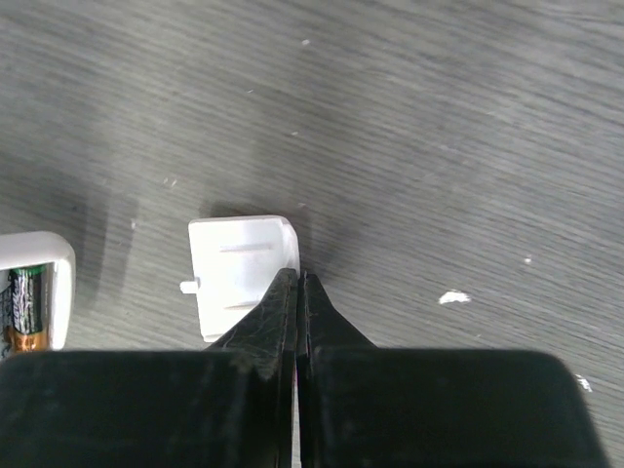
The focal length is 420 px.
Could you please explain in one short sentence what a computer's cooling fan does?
It moves air through the computer to keep its parts from overheating.

Quick check: how far is the flat battery cover at (231, 259) from point (613, 133)?
4.8 inches

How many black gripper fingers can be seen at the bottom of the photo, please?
Two fingers

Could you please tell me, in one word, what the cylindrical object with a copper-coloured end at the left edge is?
Battery

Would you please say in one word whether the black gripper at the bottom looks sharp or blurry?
Blurry

Tell me if the flat battery cover at (231, 259) is beyond 9 inches from the camera.
no

